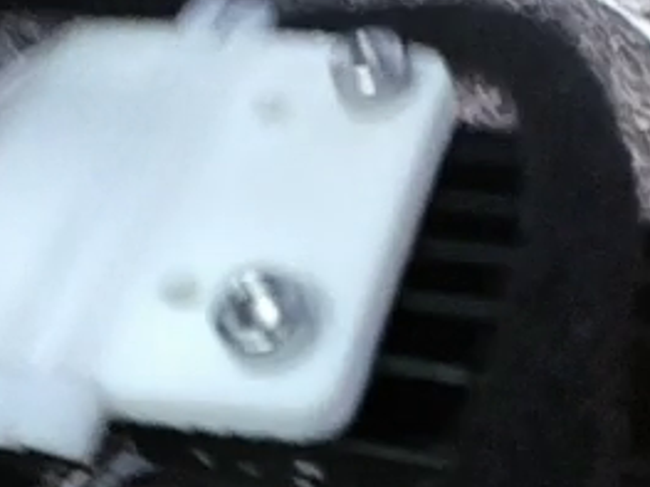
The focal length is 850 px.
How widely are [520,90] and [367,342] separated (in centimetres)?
2.4

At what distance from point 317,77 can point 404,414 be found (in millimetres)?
31

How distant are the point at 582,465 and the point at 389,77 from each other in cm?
3.7

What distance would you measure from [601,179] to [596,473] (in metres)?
0.021

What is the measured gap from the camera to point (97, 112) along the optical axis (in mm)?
80

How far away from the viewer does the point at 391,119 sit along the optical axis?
6.9 cm

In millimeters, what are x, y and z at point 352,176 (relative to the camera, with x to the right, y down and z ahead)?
(2, -5, 66)

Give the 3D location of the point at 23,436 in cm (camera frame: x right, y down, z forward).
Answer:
(-2.4, 1.5, 6.3)

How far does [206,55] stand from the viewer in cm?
7.9

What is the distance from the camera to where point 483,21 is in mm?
73

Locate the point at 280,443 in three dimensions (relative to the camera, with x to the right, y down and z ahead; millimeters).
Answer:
(-3, 15, 61)

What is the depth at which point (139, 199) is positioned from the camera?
0.071 meters

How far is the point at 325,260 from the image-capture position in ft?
0.204

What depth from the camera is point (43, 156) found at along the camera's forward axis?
7.9 centimetres

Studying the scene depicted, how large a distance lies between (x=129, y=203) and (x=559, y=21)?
0.691 ft

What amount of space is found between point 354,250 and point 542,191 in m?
0.014

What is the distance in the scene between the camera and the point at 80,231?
71 millimetres

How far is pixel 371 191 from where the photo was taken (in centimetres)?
6.5
